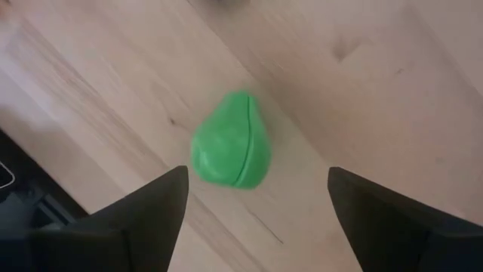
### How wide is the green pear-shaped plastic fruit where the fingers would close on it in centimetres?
4.6 centimeters

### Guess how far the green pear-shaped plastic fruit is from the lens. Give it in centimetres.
13.7 centimeters

